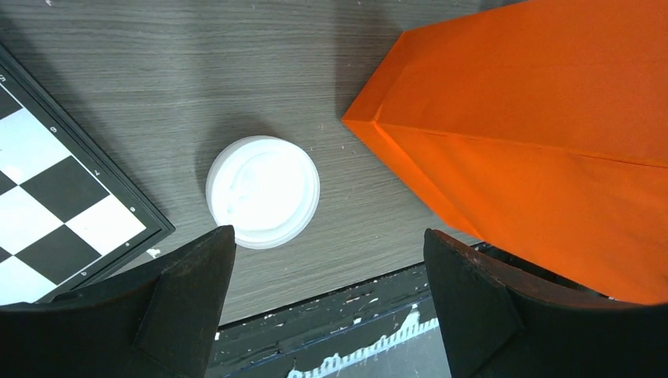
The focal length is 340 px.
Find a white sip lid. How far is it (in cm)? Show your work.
Pixel: (263, 180)
Opposite edges: (223, 150), (302, 229)
Size in the image = sqrt((302 - 223)**2 + (229 - 150)**2) = 112 px
Actual size ~ 9.6 cm
Distance from the camera = focal length * actual size / size in the image = 340 * 9.6 / 112 = 29.1 cm
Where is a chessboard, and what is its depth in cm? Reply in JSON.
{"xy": [82, 222], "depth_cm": 23.9}
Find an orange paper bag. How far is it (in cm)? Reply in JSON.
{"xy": [509, 109], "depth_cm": 18.4}
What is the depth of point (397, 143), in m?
0.28
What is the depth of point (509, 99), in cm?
18.8
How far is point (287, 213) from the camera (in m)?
0.30
